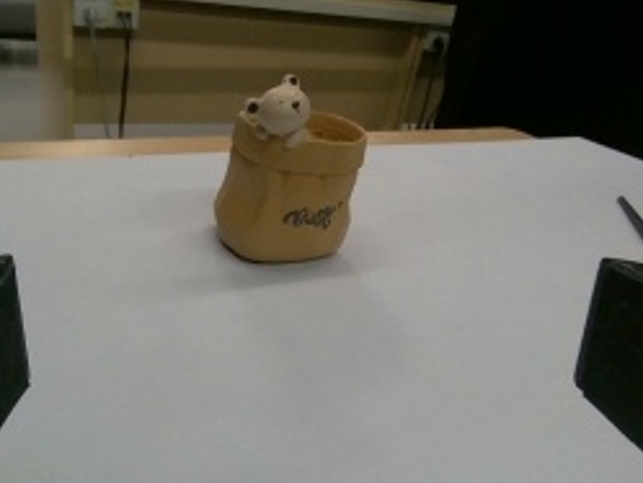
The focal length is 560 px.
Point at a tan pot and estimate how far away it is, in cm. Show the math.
Pixel: (285, 189)
Opposite edges: (227, 173), (348, 199)
Size in the image = √((348 - 227)² + (199 - 173)²) = 124 px
True size ≈ 7.3 cm
Depth = focal length · true size / size in the image = 560 · 7.3 / 124 = 33.0 cm
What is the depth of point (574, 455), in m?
0.231
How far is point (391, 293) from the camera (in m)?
0.327
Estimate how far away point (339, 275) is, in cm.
33.7
